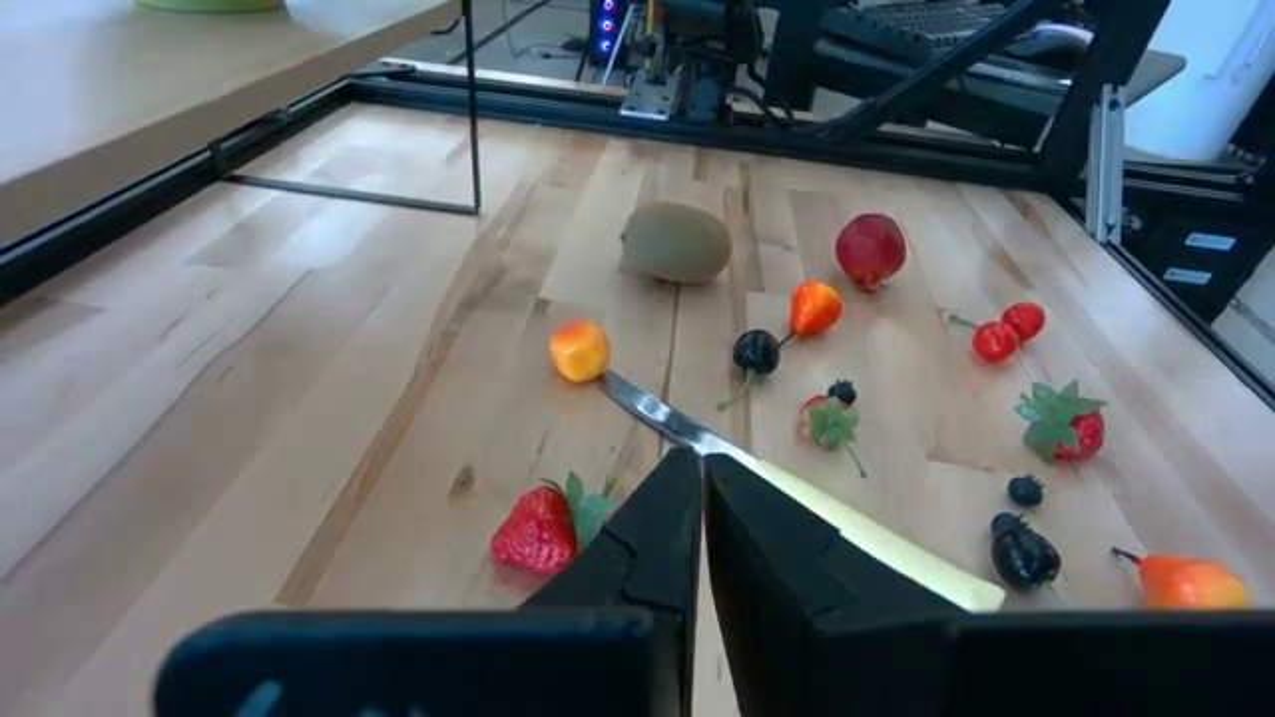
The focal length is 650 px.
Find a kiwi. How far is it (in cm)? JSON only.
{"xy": [674, 238], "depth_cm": 41.0}
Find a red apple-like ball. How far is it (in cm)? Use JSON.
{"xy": [869, 239], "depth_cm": 43.7}
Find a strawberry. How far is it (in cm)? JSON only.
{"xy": [1064, 435], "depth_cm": 31.9}
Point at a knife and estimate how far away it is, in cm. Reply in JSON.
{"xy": [666, 417], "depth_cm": 32.0}
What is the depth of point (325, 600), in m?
0.229
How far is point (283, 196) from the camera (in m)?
0.479
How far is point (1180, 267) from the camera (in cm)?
69.0
